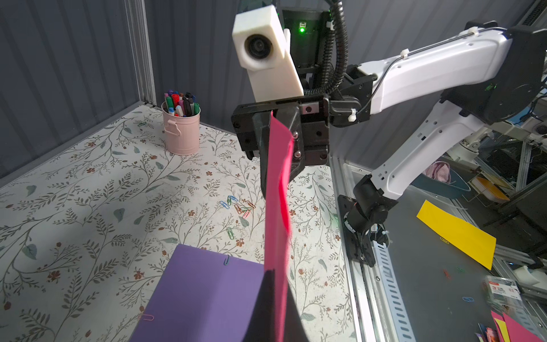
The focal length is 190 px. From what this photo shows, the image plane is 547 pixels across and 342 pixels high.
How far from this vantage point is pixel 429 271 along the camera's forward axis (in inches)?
19.72

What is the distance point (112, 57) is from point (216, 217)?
0.537m

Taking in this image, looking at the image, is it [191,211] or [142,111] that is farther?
[142,111]

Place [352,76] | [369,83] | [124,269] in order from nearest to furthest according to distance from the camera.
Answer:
[369,83], [352,76], [124,269]

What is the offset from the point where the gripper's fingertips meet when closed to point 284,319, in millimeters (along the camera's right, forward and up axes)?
(4, -30, 3)

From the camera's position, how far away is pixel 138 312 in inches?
11.49

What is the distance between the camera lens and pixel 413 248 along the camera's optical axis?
0.542 m

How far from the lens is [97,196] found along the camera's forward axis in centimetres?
39.8

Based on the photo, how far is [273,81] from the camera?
180 millimetres

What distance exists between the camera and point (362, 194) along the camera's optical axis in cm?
46.8

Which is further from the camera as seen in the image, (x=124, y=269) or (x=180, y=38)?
(x=180, y=38)

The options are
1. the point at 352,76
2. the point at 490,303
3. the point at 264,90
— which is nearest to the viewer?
the point at 264,90

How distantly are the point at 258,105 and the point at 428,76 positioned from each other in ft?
0.829

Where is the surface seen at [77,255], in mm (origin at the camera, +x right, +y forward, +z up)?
(-328, 320, -133)

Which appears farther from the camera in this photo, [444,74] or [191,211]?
[191,211]

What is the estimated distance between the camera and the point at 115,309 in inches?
11.31

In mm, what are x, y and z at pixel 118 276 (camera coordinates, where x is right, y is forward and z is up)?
(-255, 315, -164)

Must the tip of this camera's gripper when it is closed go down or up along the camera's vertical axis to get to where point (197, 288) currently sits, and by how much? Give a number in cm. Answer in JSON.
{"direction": "down", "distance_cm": 14.3}

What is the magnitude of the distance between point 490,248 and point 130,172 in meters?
1.046

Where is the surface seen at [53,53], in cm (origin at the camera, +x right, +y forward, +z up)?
(-47.6, 41.4, 23.6)

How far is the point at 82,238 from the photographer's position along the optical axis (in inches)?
13.33

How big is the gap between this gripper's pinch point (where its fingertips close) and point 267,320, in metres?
0.030

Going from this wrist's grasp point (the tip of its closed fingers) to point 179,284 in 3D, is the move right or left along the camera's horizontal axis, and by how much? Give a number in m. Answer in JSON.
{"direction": "left", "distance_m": 0.161}

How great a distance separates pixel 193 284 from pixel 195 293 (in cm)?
1.4

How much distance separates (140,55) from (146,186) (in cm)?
44.9

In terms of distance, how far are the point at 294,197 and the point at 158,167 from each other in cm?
37.1

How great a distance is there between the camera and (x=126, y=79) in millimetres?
623
